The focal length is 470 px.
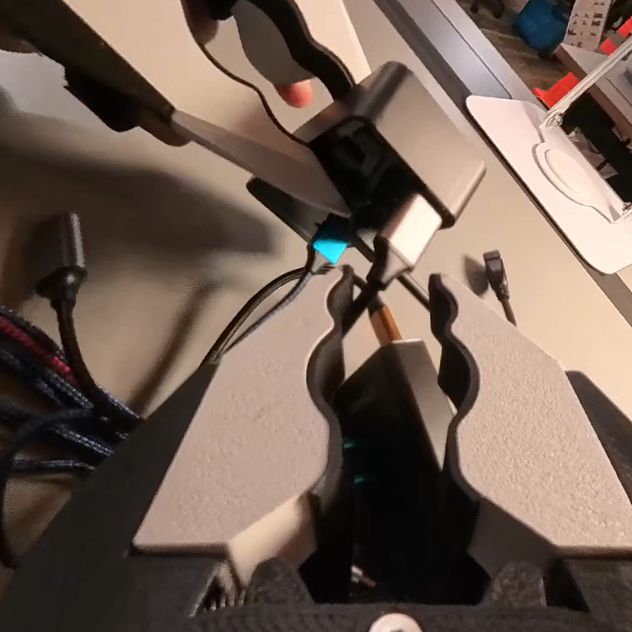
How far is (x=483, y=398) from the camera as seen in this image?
0.09 meters

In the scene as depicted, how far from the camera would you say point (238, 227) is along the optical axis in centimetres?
25.5

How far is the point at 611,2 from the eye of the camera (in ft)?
10.62

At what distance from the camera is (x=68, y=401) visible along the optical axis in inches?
6.90

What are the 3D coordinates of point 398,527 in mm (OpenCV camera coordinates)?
(33, 81, 178)

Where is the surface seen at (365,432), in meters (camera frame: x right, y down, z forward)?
(0.023, 0.049, 0.199)

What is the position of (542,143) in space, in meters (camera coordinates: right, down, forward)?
(0.244, -0.185, 0.471)

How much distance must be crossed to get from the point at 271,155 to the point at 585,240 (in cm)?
35.9

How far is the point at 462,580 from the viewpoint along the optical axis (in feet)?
0.50

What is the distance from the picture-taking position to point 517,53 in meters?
3.51

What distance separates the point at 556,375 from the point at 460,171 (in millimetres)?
85

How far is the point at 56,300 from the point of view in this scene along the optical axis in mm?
185

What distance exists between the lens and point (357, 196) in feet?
0.54

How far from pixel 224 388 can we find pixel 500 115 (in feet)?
1.60

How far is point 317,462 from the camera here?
7.6cm
